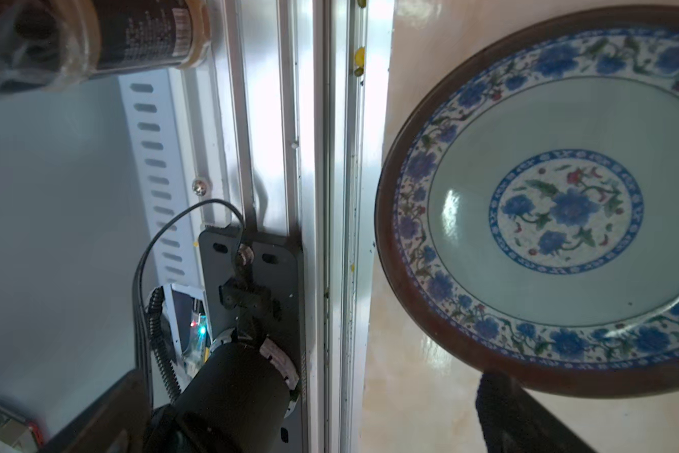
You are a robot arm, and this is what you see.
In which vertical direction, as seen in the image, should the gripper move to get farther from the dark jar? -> down
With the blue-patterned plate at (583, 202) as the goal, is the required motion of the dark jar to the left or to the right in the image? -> right
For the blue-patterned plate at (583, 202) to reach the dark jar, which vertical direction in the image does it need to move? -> up
